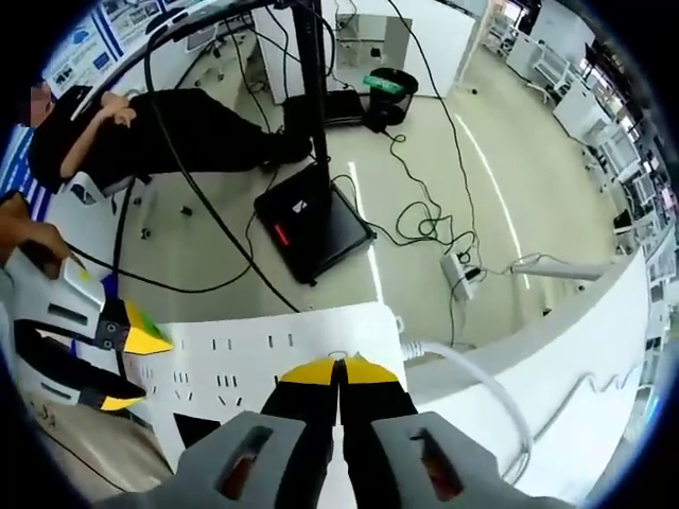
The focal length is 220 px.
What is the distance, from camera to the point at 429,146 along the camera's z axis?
1.09 m

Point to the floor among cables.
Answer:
[424, 217]

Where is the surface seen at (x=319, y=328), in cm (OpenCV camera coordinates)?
(-1.1, 4.1, 12.6)

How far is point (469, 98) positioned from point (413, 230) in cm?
144.6

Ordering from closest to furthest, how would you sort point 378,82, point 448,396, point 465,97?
point 448,396 → point 378,82 → point 465,97

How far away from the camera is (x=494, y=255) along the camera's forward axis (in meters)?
0.92

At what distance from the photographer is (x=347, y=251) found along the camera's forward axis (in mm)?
876

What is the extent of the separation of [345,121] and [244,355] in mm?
1272

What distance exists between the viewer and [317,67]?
0.31m

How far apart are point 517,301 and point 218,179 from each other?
1.73 meters

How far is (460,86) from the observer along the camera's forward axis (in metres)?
1.29

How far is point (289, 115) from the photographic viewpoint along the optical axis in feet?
3.60

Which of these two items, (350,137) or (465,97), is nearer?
(350,137)

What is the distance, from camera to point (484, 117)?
119.4cm

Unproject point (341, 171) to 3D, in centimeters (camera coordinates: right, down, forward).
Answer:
(1.0, -42.9, 104.9)

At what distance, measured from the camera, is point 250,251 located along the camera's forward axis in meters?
0.95

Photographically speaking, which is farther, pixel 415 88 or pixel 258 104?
pixel 258 104

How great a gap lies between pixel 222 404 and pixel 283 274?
821 mm
